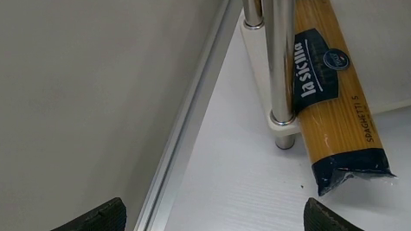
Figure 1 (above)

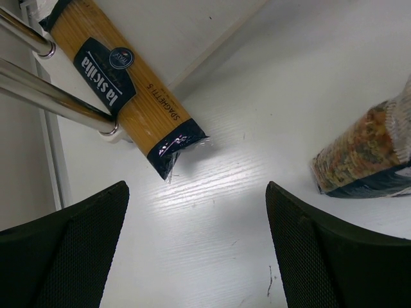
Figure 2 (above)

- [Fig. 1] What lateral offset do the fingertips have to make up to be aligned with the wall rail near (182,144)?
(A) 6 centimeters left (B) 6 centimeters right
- (A)
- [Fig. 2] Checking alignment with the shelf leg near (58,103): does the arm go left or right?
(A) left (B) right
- (A)
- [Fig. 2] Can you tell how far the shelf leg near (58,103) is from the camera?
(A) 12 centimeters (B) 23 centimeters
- (B)
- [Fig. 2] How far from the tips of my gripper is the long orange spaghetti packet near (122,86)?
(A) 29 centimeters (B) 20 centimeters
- (B)
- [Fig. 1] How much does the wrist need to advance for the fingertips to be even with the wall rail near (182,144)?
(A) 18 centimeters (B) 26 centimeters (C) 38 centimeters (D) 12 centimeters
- (B)
